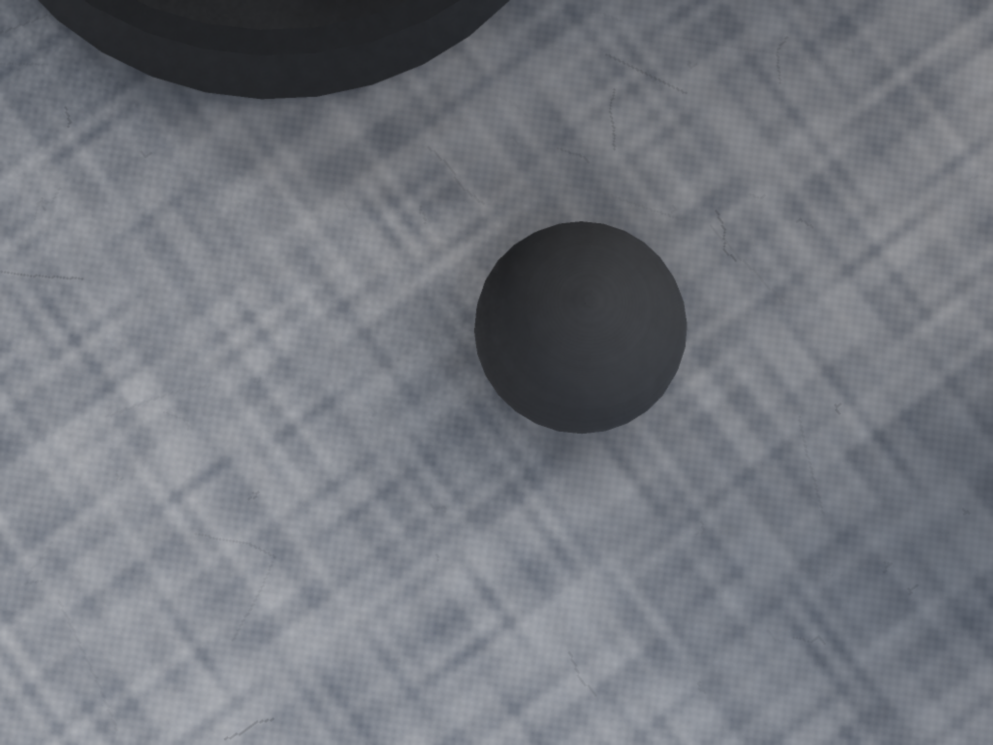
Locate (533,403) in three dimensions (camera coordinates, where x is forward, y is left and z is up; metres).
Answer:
(0.595, -0.007, -0.006)

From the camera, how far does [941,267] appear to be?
63.7cm

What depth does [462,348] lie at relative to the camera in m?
0.627

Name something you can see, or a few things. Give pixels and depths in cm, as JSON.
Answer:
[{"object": "ball", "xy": [580, 327], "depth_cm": 58.6}]

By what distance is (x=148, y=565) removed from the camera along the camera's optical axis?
2.008 ft

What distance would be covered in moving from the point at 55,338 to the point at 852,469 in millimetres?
167

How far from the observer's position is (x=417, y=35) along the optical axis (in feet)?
2.025

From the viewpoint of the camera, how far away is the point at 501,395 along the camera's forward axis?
60.3 cm

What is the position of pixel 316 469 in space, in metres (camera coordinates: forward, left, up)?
(0.619, 0.037, -0.020)

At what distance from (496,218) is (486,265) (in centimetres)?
1.0

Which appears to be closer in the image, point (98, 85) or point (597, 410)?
point (597, 410)

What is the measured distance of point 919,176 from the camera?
0.642 meters

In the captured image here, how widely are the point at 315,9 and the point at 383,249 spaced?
0.181 ft

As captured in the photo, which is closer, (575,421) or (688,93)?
(575,421)

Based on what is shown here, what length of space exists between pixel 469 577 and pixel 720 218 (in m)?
0.094

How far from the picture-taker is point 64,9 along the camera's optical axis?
2.044 ft

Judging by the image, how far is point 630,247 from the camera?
596mm
